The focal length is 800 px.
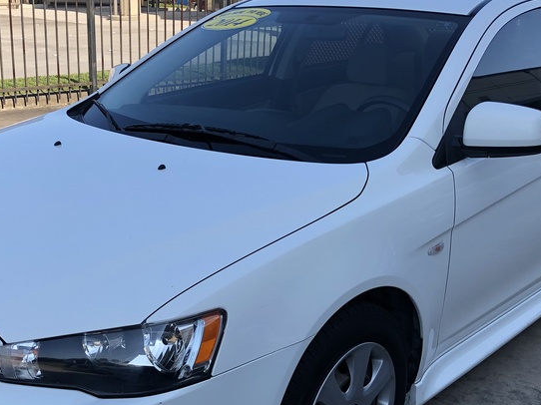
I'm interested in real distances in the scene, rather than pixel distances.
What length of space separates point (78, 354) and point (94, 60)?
30.8ft

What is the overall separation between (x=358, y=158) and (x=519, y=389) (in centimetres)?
154

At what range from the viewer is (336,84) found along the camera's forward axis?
3.22 metres

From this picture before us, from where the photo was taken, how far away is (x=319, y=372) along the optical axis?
2.31m

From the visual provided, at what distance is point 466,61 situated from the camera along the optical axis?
3.09m

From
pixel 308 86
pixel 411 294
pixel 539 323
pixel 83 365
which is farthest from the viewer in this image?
pixel 539 323

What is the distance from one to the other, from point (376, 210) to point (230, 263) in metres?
0.59

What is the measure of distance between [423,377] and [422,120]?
93 centimetres

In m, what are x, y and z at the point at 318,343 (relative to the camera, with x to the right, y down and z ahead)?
(0.14, 0.41, 2.30)

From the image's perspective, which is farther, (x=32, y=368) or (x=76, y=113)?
(x=76, y=113)

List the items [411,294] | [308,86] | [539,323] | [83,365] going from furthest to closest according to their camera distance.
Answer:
[539,323] → [308,86] → [411,294] → [83,365]

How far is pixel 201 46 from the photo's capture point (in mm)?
3857

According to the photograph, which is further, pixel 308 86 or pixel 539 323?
pixel 539 323

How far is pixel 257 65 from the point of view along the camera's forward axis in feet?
12.1

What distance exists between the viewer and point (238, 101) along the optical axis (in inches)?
130

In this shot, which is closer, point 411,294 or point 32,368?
point 32,368

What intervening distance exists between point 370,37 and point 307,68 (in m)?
0.29

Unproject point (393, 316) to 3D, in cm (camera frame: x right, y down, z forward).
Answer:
(42, 39, 270)

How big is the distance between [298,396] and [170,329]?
18.8 inches

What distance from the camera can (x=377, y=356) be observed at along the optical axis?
262cm

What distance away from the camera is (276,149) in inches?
112

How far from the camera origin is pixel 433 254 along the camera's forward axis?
2752 millimetres

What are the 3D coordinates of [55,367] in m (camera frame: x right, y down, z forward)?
(-0.54, 0.41, 1.97)
